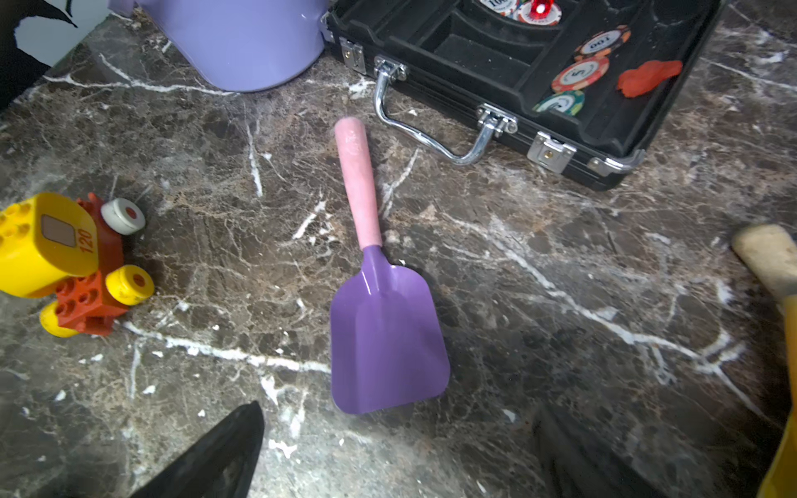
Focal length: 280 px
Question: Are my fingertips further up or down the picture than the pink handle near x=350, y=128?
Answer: The fingertips are further down in the picture.

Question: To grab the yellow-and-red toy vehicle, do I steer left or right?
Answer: I'd say left.

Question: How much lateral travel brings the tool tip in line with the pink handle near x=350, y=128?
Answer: Close to 37 millimeters to the left.

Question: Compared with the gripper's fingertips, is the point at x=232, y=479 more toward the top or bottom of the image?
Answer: The point at x=232, y=479 is closer to the bottom edge than the gripper's fingertips.

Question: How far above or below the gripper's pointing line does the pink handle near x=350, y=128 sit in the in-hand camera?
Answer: Go 73 millimeters up.

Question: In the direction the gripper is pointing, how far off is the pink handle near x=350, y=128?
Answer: Around 174 millimeters forward.

